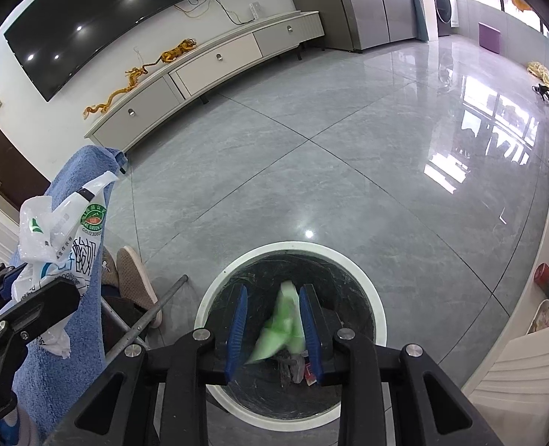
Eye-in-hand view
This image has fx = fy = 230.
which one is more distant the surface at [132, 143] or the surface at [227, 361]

The surface at [132, 143]

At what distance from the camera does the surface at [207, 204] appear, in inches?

About 32.5 in

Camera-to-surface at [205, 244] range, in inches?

About 28.6 in

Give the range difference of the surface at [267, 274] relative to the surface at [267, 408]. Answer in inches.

About 4.8 in

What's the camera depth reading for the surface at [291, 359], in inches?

About 13.9 in

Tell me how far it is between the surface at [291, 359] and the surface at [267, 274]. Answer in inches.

About 6.5 in

